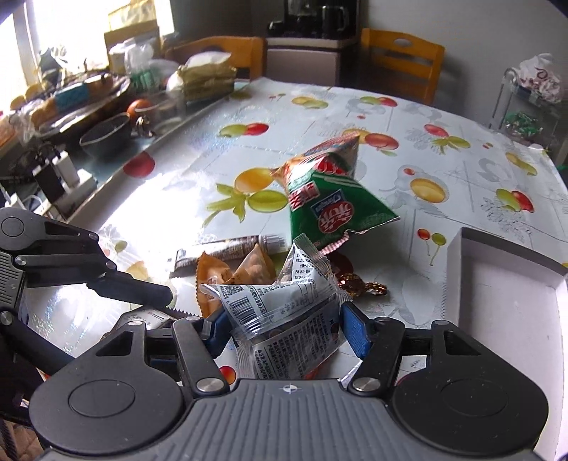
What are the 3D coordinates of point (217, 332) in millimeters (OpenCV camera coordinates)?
(-30, 37, 103)

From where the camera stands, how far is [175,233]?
0.989 ft

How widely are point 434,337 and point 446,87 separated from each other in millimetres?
1544

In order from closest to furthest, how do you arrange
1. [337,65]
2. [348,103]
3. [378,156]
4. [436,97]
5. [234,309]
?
[234,309] → [378,156] → [348,103] → [337,65] → [436,97]

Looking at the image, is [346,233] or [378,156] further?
[378,156]

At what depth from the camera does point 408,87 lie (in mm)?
1090

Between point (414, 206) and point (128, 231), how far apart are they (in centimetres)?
37.8

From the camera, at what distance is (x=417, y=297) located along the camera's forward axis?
0.23 meters

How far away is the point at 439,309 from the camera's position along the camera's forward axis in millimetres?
224

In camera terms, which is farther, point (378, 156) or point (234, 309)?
point (378, 156)

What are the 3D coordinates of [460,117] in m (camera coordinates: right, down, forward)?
(0.437, -0.325, 0.518)

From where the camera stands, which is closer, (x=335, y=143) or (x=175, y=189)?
(x=335, y=143)

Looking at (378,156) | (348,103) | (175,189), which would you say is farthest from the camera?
(348,103)

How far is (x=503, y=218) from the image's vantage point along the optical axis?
297 mm

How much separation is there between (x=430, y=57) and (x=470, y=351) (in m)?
1.42

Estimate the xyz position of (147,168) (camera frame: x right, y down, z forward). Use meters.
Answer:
(-0.237, -0.124, 0.383)

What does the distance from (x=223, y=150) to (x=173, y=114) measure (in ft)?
0.58

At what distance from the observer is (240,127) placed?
46.9 cm

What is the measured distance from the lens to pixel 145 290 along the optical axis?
0.16 meters

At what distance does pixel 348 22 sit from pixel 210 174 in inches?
47.20

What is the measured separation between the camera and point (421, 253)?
0.27 metres

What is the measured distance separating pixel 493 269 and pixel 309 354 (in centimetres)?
25.5

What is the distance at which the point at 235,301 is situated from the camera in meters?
0.12
